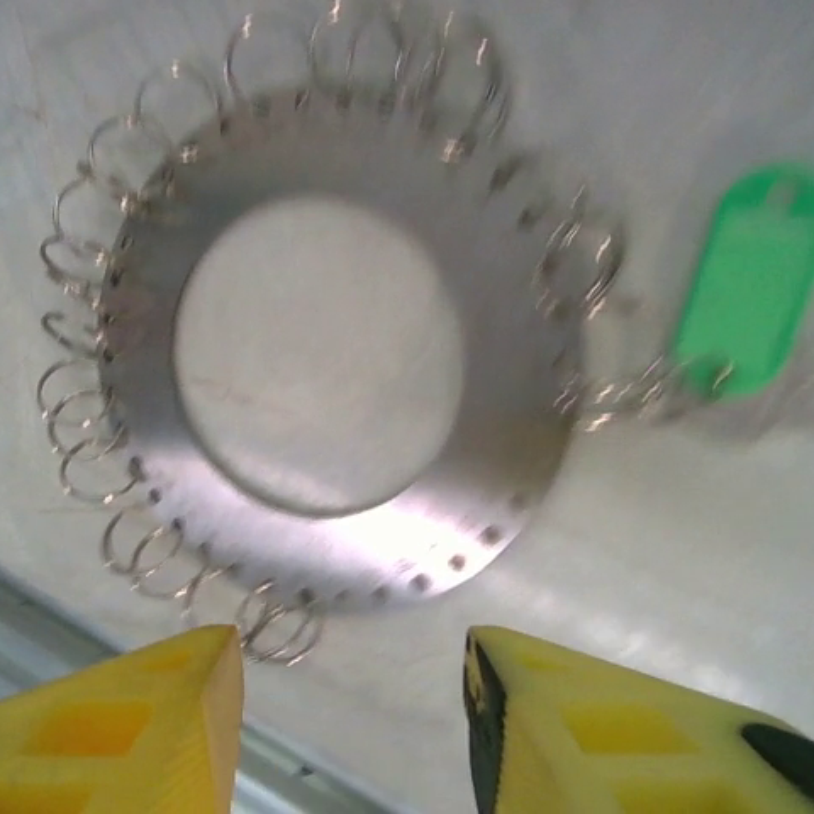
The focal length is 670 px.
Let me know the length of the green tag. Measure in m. The estimate for the length of the green tag is 0.051 meters.
